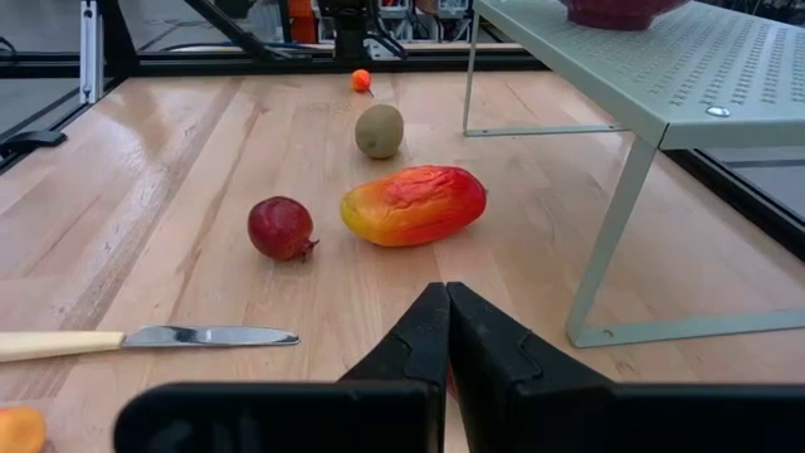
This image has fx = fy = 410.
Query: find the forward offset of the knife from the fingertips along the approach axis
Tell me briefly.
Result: 4.3 in more.
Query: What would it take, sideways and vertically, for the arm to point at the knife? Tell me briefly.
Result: The offset is 9.6 in left and 3.9 in down.
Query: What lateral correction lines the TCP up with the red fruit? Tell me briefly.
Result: For the red fruit: 4.1 in left.
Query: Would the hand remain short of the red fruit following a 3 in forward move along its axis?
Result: Yes.
